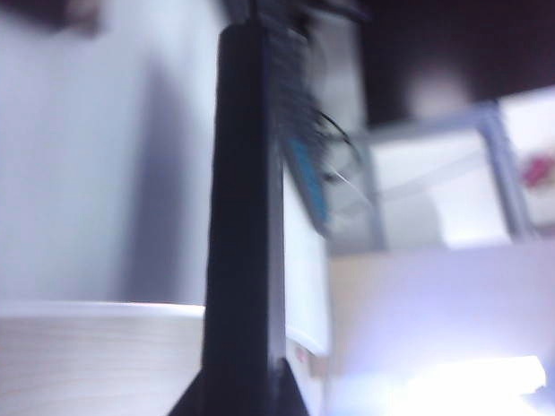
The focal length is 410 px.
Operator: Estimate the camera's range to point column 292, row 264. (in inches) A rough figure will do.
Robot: around 15 in
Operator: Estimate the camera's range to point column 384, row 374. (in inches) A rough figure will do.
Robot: around 25 in
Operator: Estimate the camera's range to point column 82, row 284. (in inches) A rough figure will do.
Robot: around 4 in
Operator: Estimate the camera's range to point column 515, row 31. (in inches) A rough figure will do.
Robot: around 20 in
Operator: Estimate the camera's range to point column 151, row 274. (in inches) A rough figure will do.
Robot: around 5 in
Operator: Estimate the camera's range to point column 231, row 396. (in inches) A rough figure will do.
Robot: around 3 in
